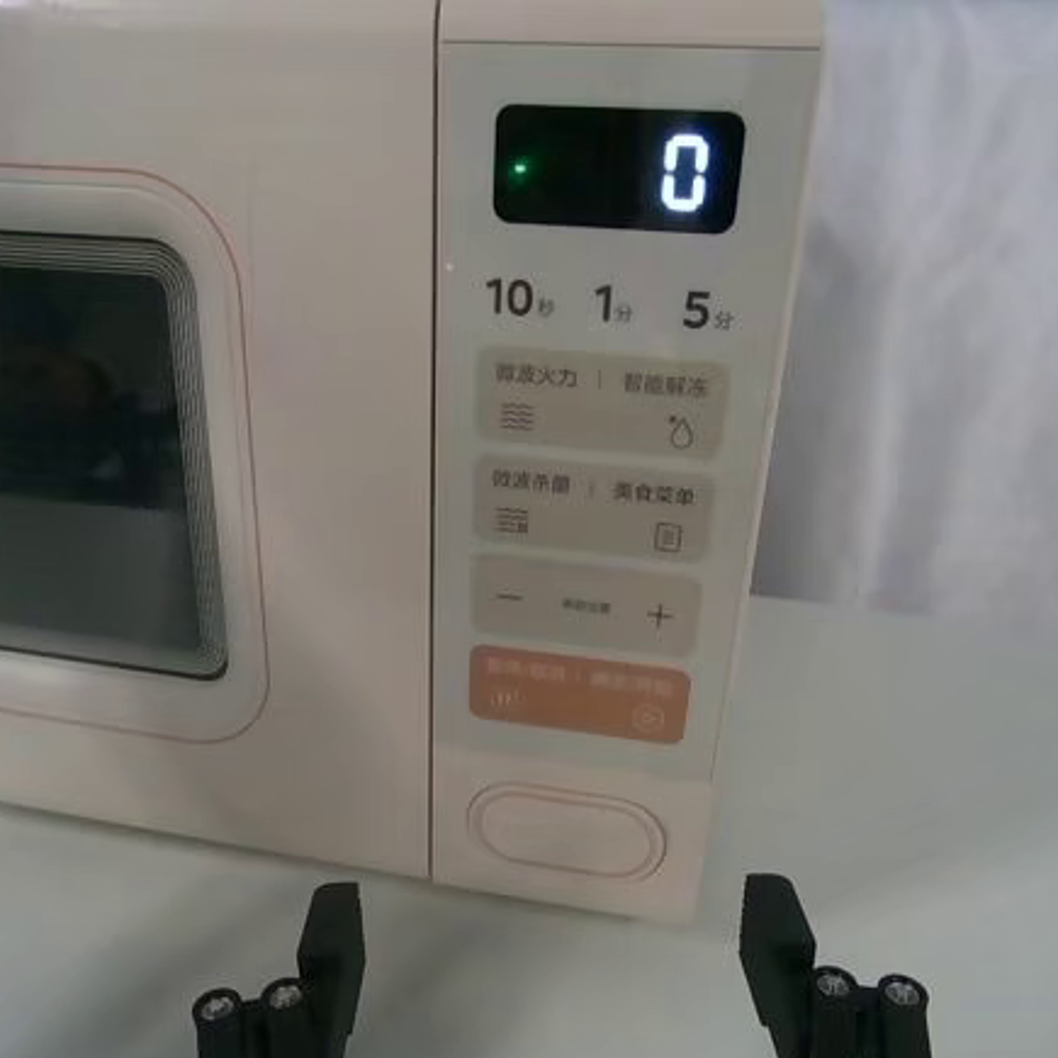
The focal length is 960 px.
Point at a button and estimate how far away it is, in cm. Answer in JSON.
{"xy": [570, 830], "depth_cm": 27.9}
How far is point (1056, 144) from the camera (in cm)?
50.0
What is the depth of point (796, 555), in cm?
60.9
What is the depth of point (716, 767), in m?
0.262
